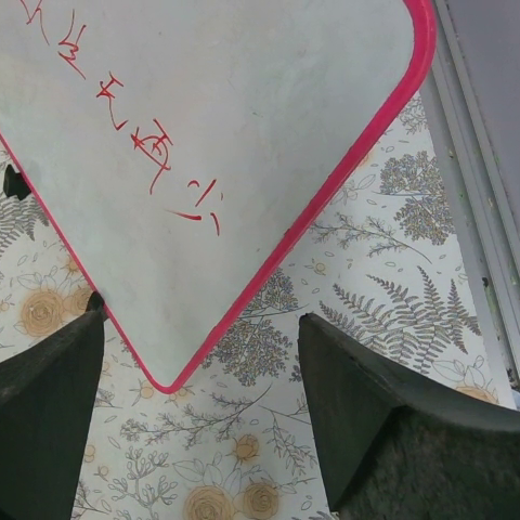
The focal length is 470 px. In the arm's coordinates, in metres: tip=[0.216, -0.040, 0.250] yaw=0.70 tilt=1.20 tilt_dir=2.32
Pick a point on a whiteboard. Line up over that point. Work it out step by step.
Whiteboard: pixel (190, 114)
Going straight down, the gripper lands at: (243, 380)
Offset right in the image ≈ -0.016 m
Offset up in the image ≈ 0.124 m
Image right, in the arm's axes = (cos(yaw), sin(yaw)) = (cos(0.70), sin(0.70)) = (0.765, 0.644)
Image up, in the arm's axes = (-sin(yaw), cos(yaw)) = (-0.644, 0.765)
Move = offset right * image right + offset up * image up = -0.016 * (0.765, 0.644) + 0.124 * (-0.644, 0.765) = (-0.092, 0.085) m
Target = tip + move = (0.216, -0.040) + (-0.092, 0.085) = (0.124, 0.045) m
Distance to move = sqrt((-0.092)^2 + 0.085^2) = 0.125 m
Lined up to begin with (within 0.02 m)? 0.125 >= 0.02, so no
